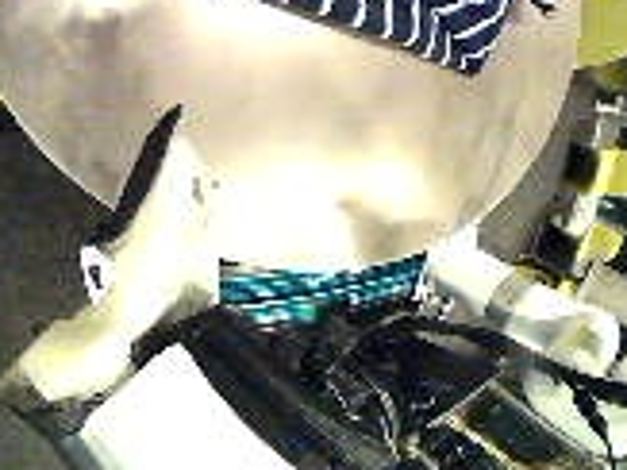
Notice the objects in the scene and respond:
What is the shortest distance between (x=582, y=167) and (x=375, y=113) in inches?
123.43

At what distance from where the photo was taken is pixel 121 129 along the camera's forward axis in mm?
163

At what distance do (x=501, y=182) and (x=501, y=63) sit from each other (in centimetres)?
18.3

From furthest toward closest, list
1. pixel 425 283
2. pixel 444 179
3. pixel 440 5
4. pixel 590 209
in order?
pixel 590 209 → pixel 425 283 → pixel 444 179 → pixel 440 5

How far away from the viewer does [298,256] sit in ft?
0.918

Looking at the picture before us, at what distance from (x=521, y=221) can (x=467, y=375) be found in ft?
7.805

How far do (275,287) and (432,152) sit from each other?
24.7 cm

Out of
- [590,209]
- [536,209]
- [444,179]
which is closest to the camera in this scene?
[444,179]

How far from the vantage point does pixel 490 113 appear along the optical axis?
1.000 feet

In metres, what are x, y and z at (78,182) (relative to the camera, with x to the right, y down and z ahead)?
(-0.162, -0.023, 0.168)

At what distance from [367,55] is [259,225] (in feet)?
0.550

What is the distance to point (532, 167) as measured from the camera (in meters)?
1.897

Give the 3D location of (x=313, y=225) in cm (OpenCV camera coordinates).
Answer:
(0.0, -0.8, 26.8)

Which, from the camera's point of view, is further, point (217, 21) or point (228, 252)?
point (228, 252)

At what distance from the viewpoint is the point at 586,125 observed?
2195 mm

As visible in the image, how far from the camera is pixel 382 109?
236 millimetres

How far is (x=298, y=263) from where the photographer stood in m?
0.285

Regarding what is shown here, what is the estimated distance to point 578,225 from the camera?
2.842 metres

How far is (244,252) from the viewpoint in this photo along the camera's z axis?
25.3 cm

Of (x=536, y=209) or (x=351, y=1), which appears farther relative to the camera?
(x=536, y=209)

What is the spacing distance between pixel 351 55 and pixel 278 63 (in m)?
0.063

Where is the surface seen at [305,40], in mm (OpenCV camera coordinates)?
(-8, -138, 178)

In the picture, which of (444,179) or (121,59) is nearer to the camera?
(121,59)
